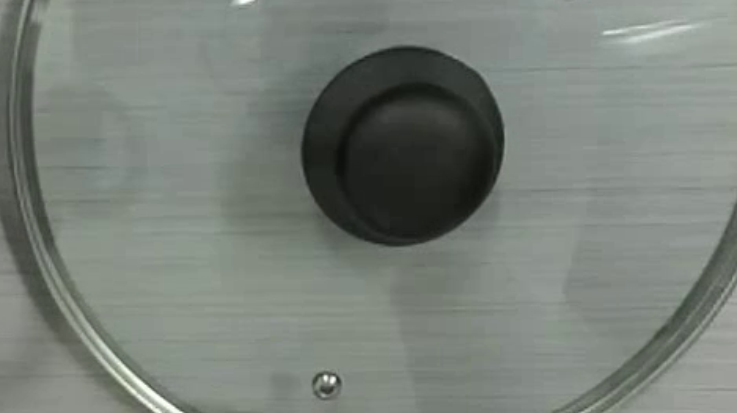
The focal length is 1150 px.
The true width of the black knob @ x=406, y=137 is 5.9 cm.
